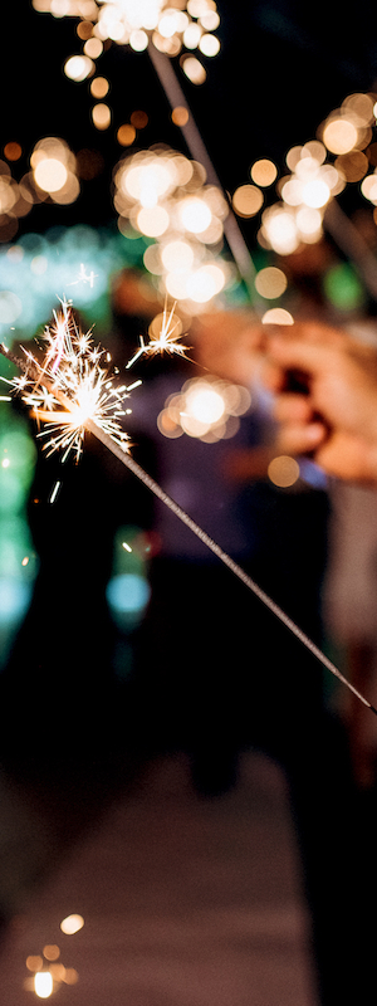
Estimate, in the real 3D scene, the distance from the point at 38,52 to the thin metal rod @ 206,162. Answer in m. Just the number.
0.110
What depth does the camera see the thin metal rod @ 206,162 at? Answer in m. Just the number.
0.357
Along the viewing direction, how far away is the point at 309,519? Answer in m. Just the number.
0.351
